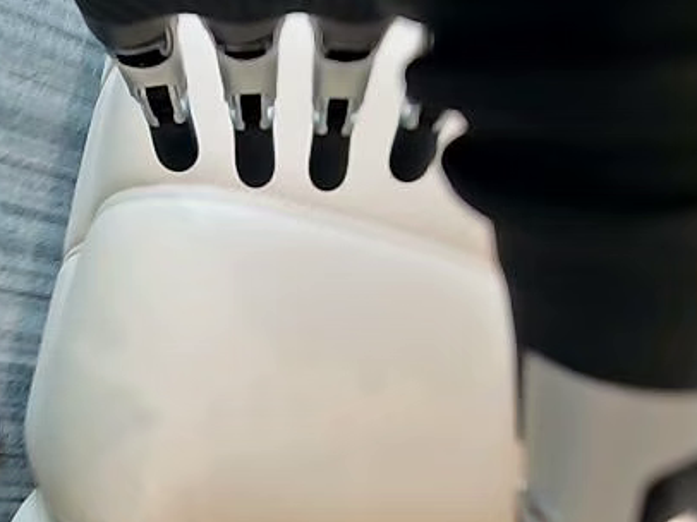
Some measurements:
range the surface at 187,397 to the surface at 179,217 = 4.1 in
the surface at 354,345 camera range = 12.4 in
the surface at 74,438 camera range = 11.6 in
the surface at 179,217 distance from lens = 12.4 in
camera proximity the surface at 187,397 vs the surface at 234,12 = The surface at 234,12
